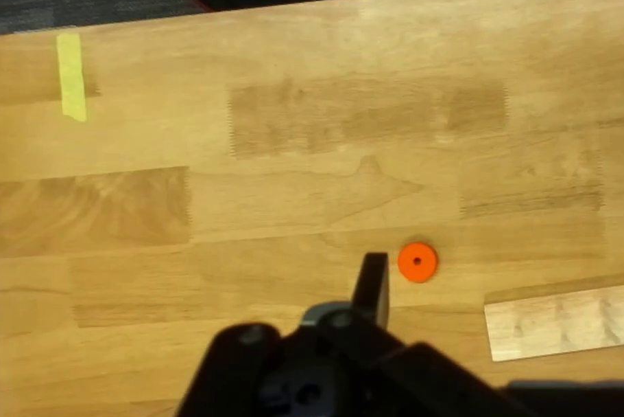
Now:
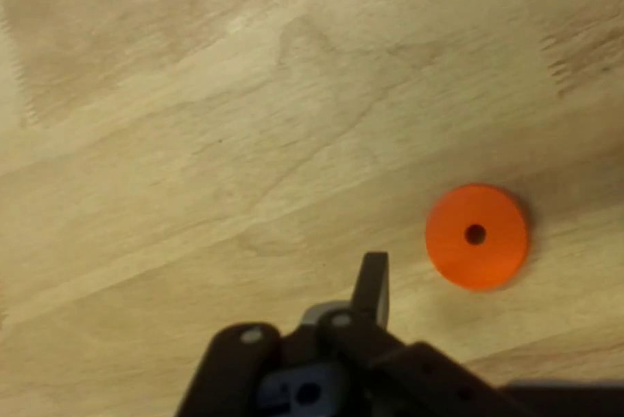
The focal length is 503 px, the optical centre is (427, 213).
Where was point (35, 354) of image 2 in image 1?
[203, 258]
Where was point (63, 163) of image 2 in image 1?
[243, 178]
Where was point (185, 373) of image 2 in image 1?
[278, 284]
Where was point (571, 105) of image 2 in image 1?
[463, 223]
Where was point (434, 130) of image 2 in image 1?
[412, 216]
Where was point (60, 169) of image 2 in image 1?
[240, 180]
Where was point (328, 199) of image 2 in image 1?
[362, 230]
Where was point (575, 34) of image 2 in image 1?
[471, 199]
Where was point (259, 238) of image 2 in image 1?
[328, 237]
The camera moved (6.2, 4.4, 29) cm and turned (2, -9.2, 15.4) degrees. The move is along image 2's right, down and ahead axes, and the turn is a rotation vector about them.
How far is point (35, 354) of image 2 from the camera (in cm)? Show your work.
Match in image 1: (203, 258)
Lens distortion: small
Without the rotation = (203, 258) rotated by (-2, 9.2, -15.4) degrees = (313, 317)
Disparity in x = 313 - 35 = 278 px
Pixels from centre = 313 - 427 = -114 px
Depth = (focal length * move right - pixels from centre * move ahead) / disparity = (503 * 6.2 - (-114) * 29) / 278 = (3118.6 - (-3306)) / 278 = 6424.6 / 278 = 23.1 cm
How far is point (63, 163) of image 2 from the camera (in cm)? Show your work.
Match in image 1: (243, 178)
Lens distortion: small
Without the rotation = (243, 178) rotated by (-2, 9.2, -15.4) degrees = (329, 234)
Disparity in x = 329 - 63 = 266 px
Pixels from centre = 329 - 427 = -98 px
Depth = (focal length * move right - pixels from centre * move ahead) / disparity = (503 * 6.2 - (-98) * 29) / 266 = (3118.6 - (-2842)) / 266 = 5960.6 / 266 = 22.4 cm
